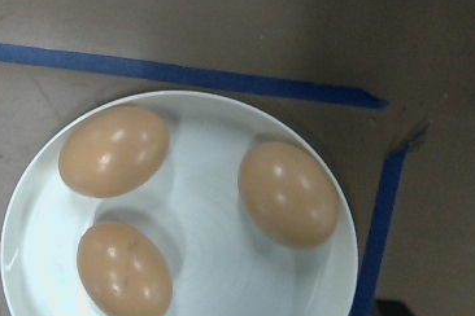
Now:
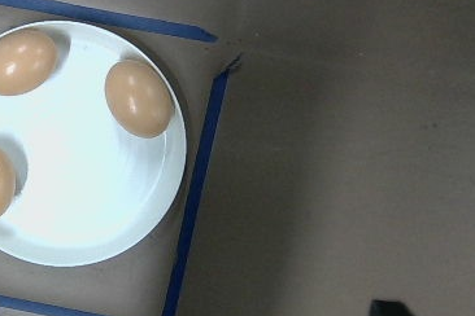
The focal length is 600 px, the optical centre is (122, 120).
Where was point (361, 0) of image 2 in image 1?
out of view
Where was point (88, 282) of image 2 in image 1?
out of view
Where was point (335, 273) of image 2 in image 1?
out of view
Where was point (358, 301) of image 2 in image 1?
out of view
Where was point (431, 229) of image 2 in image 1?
out of view
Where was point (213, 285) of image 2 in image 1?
out of view
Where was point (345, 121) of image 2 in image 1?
out of view
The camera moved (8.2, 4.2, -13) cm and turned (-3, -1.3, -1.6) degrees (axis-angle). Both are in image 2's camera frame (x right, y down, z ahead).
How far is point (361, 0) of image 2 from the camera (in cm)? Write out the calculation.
Match in image 1: out of view, so can't triangulate
Depth ≈ 43.4 cm
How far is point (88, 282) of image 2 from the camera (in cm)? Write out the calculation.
Match in image 1: out of view, so can't triangulate
Depth ≈ 48.1 cm
